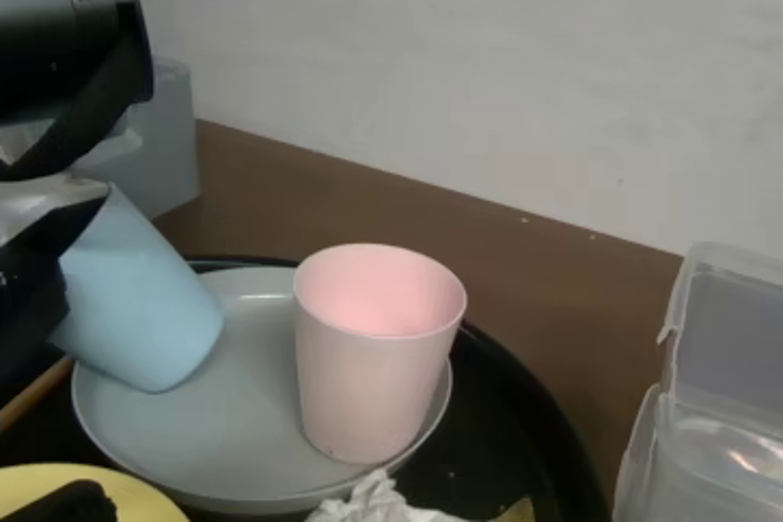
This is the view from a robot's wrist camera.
Which way, right or left, should you tell someone standing behind the camera and facing the same way to turn so the plate at (208, 438) is straight ahead?
(1) right
(2) left
(2)
If this photo were rotated 90 degrees counterclockwise, would the plate at (208, 438) end up nearer the top or bottom?
(1) bottom
(2) top
(1)
